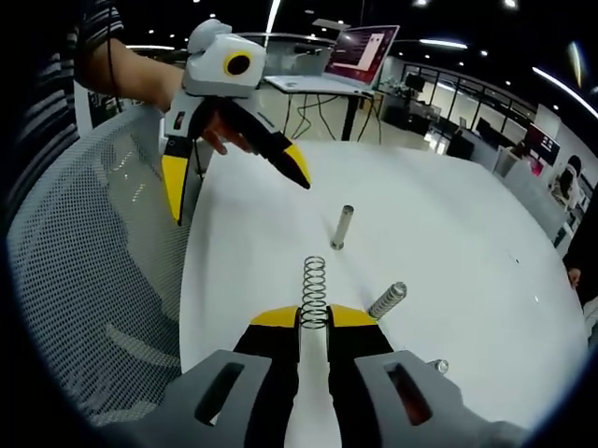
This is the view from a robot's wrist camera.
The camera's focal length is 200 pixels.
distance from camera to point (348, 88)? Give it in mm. approximately 467 millimetres
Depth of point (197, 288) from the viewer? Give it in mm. approximately 172 millimetres
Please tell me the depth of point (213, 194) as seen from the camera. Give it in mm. approximately 285 millimetres
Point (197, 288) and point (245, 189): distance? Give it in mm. approximately 180 millimetres
